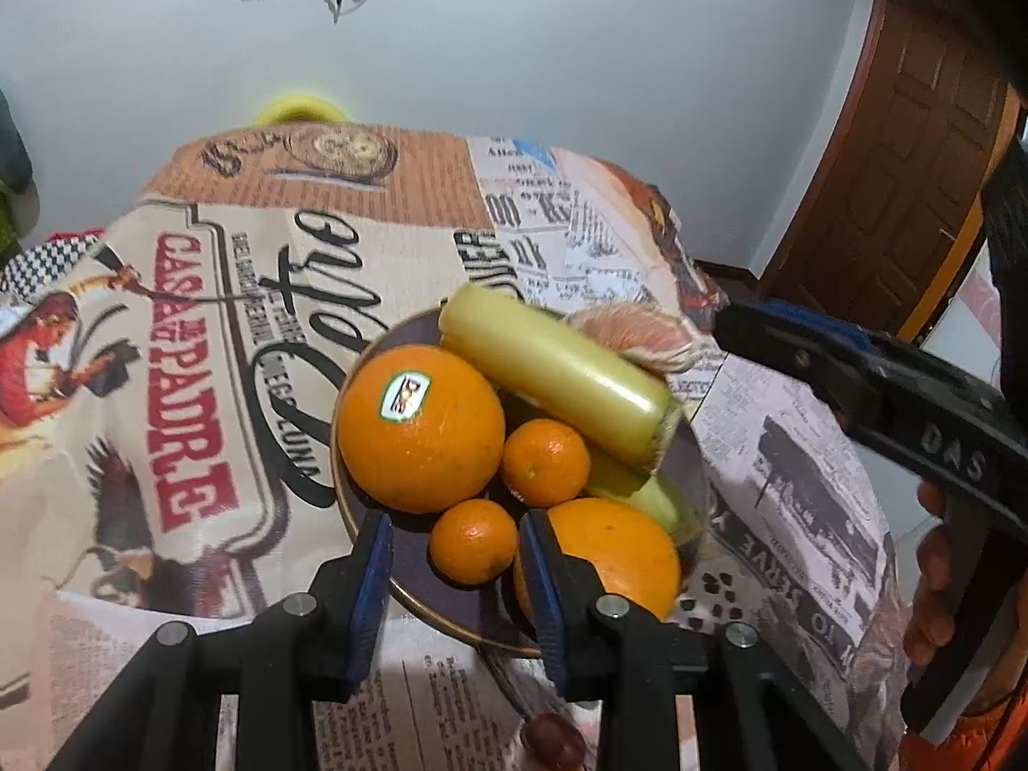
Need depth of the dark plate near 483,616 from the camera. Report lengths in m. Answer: That's 0.154 m.
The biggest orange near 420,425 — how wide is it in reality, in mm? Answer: Something like 62 mm.
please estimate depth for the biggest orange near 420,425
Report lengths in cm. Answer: I'd estimate 14.5 cm.
